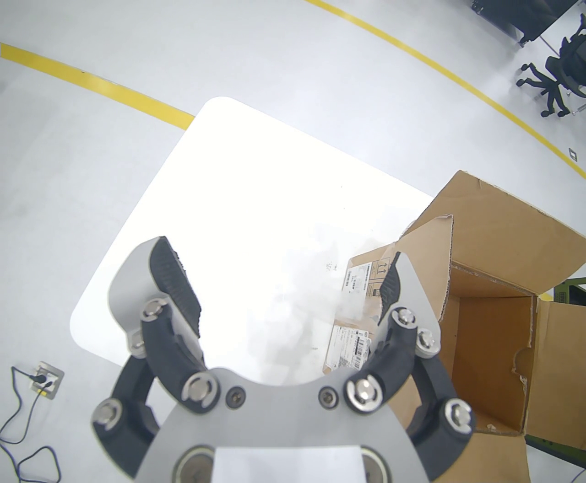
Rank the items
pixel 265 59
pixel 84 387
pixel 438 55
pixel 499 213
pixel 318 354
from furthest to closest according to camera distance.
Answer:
pixel 438 55
pixel 265 59
pixel 84 387
pixel 318 354
pixel 499 213

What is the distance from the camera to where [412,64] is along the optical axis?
5.194 feet

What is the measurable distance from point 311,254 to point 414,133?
4.847 ft

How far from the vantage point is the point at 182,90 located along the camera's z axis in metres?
1.166

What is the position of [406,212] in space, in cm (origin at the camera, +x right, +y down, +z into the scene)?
(29.9, -7.8, 52.9)

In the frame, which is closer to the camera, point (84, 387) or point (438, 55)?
point (84, 387)

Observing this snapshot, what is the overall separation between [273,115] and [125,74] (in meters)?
0.847

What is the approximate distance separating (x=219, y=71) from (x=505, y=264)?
1.571 m

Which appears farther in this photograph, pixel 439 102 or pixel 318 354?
pixel 439 102

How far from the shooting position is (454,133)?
1.507 meters

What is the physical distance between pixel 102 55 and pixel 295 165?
5.003ft

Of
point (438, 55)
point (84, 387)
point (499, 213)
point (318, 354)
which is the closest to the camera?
point (499, 213)

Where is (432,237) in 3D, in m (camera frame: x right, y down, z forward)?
(0.158, -0.007, 0.229)

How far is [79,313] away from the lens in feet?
1.203

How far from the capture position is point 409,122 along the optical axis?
1439 mm

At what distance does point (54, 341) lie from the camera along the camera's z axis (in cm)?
81.7

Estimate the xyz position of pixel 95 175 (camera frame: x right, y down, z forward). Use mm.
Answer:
(-899, -326, 986)

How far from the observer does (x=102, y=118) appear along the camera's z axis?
104.8 cm

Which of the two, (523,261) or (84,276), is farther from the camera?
(84,276)

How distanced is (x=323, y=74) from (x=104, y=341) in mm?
1727

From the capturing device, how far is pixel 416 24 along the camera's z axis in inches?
67.80

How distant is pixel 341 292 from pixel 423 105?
1.753m

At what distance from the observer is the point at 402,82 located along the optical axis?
1513 millimetres
